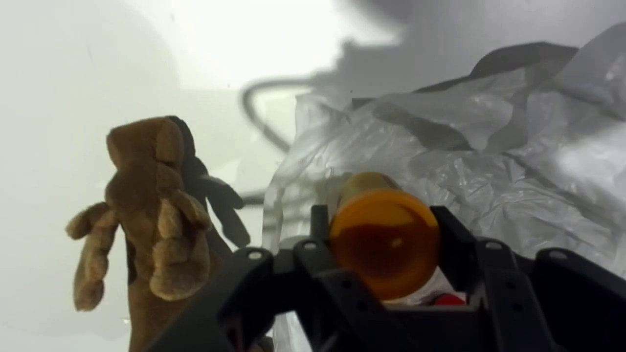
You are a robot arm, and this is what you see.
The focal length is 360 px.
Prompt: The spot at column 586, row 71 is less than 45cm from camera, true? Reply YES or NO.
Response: YES.

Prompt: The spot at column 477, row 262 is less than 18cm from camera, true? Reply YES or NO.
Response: YES.

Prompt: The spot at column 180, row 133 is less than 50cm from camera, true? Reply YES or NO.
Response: YES.

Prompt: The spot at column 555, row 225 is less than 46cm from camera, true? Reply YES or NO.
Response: YES.

